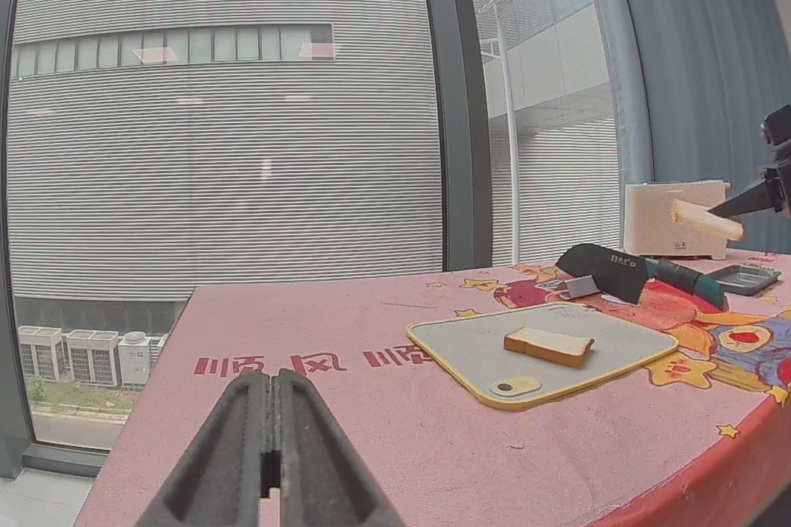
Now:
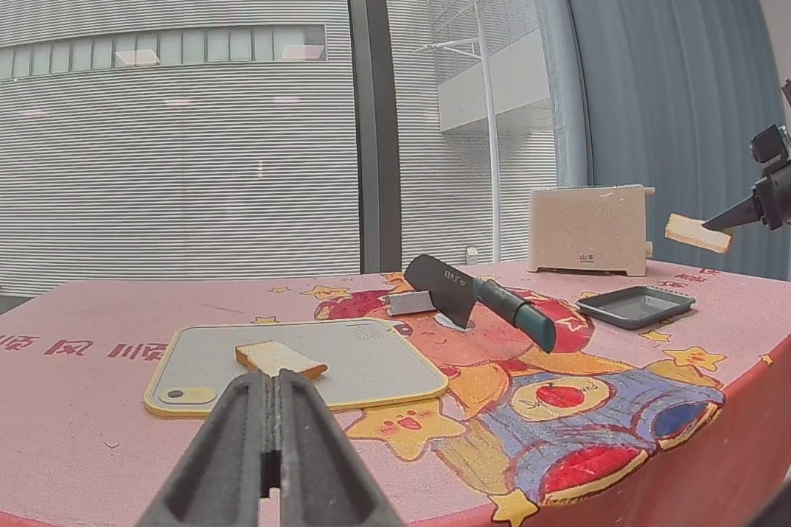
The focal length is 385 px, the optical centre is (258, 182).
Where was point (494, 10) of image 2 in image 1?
[556, 15]
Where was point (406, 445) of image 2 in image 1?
[696, 381]
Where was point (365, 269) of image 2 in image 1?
[444, 266]
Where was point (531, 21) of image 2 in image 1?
[587, 26]
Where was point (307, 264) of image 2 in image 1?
[394, 261]
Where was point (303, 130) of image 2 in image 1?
[389, 128]
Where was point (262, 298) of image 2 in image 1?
[431, 293]
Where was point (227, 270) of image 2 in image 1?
[315, 269]
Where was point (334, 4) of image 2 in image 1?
[413, 2]
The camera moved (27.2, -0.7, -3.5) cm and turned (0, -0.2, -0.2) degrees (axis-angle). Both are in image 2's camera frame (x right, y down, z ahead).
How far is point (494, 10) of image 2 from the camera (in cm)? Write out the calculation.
Same point in image 1: (556, 15)
Lens distortion: too large to triangulate
Estimated depth ≈ 115.7 cm
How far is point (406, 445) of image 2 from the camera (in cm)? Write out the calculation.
Same point in image 1: (696, 381)
Lens distortion: too large to triangulate
Estimated depth ≈ 21.8 cm
